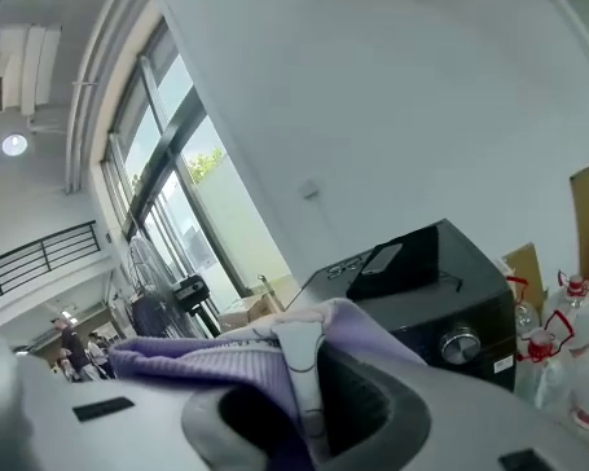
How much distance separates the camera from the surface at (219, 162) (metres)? 1.730
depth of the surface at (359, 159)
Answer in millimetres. 902
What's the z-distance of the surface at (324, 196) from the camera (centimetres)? 104.0
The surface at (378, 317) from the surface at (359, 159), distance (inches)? 31.3
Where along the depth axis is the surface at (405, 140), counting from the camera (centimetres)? 77.6
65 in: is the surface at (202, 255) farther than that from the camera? yes
